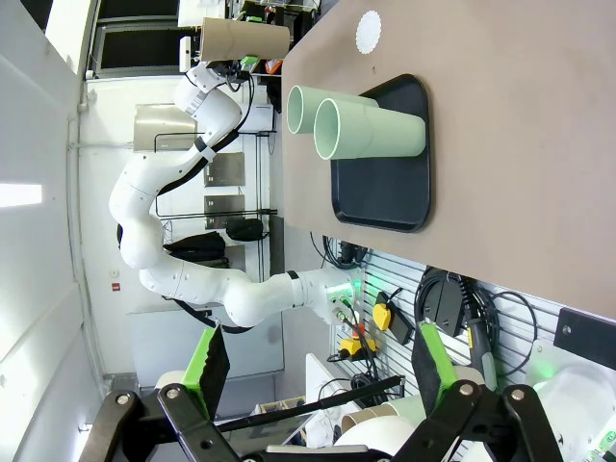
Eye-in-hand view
What depth does the camera see the point at [109, 100] at? [m] Reply in plain English. Estimated at 3.66 meters.
Does the camera see the point at [46, 73] at a greater distance than the point at [352, 346]? True or false? True.
What's the depth to the point at [383, 232]? [m] Reply in plain English. Roughly 0.65 meters from the viewpoint.
What's the depth of the point at [38, 107] in this frame? [m] Reply in plain English. Somewhere near 2.47 meters.
Ranking the point at [382, 119] and the point at [74, 246] by distance from the camera, which comes out farther? Reply in plain English. The point at [74, 246] is further.
Please compute the straight-line distance between the point at [46, 73] and the point at [382, 119]. [m] Reply in plain English. Best guess: 3.70 meters.
